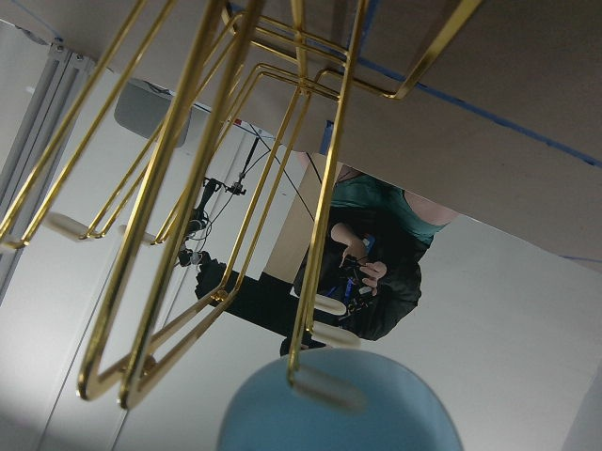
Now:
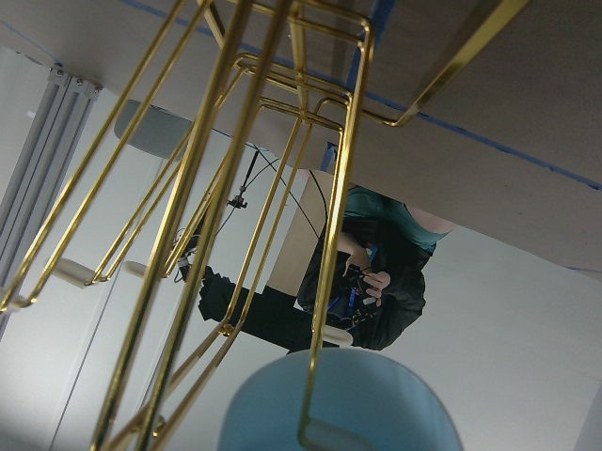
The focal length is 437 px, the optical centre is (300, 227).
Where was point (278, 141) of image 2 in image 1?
[278, 120]
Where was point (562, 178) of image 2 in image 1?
[558, 153]
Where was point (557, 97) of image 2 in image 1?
[554, 60]
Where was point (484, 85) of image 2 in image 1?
[482, 48]
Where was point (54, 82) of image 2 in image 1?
[54, 57]
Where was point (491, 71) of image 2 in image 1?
[489, 33]
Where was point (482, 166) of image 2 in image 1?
[479, 143]
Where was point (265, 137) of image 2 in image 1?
[265, 116]
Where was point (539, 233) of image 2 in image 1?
[535, 218]
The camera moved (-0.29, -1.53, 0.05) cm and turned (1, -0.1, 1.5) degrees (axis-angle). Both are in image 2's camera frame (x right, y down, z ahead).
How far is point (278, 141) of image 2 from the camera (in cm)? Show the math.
In image 1: (278, 120)
Lens distortion: small
With the camera's turn undone = (278, 120) rotated by (-1, 0.1, -1.5) degrees = (276, 129)
Parallax in y = 129 - 141 = -12 px
Pixels from centre = 129 - 227 = -98 px
Depth = (focal length * move down - pixels from centre * move ahead) / parallax = (437 * (-1.53) - (-98) * 0.05) / (-12) = (-668.61 - (-4.9)) / (-12) = -663.71 / (-12) = 55.3 cm
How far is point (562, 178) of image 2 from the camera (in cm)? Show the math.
In image 1: (558, 153)
Lens distortion: small
With the camera's turn undone = (558, 153) rotated by (-1, 0.1, -1.5) degrees = (556, 154)
Parallax in y = 154 - 178 = -24 px
Pixels from centre = 154 - 227 = -73 px
Depth = (focal length * move down - pixels from centre * move ahead) / parallax = (437 * (-1.53) - (-73) * 0.05) / (-24) = (-668.61 - (-3.65)) / (-24) = -664.96 / (-24) = 27.7 cm
